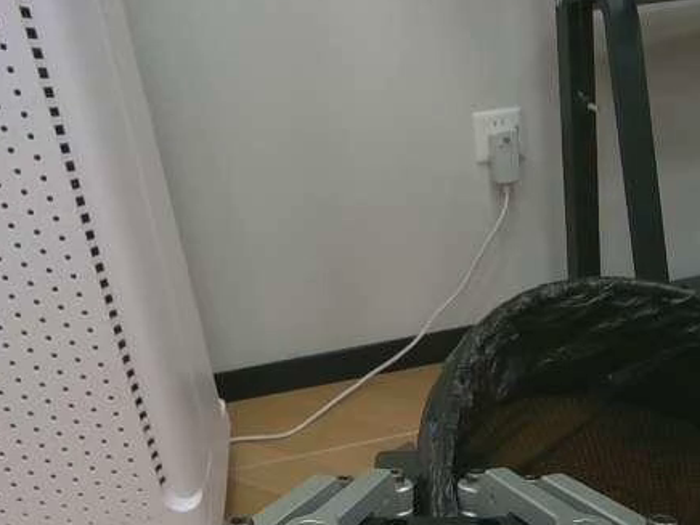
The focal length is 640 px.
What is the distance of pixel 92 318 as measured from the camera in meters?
0.549

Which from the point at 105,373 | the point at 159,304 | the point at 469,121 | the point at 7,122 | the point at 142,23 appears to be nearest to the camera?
the point at 7,122

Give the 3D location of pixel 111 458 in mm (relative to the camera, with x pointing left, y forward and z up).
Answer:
(217, 577, -180)

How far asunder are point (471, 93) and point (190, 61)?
45.2 cm

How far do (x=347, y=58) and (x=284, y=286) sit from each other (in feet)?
1.281

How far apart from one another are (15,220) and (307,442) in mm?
576

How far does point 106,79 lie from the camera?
580 millimetres

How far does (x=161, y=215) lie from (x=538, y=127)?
680 mm

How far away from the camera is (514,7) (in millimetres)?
1049

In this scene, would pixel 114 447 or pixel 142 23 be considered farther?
pixel 142 23

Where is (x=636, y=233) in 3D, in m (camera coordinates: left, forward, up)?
(-0.383, 0.823, 0.038)

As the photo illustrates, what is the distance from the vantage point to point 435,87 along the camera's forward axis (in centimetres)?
106.4

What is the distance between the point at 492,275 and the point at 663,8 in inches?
21.09

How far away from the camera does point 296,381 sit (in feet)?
3.738

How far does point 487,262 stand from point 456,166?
183 mm

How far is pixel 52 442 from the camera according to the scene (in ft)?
1.858

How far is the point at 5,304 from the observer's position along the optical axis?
0.537 metres

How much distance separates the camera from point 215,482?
0.715 meters

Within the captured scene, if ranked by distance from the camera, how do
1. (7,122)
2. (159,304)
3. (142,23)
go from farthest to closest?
(142,23) → (159,304) → (7,122)

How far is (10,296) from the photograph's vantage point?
0.536 m

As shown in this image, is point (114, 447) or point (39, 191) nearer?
point (39, 191)

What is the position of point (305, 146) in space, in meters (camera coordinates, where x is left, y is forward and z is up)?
(0.071, 1.065, 0.187)

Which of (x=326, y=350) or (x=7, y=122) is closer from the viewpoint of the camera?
(x=7, y=122)
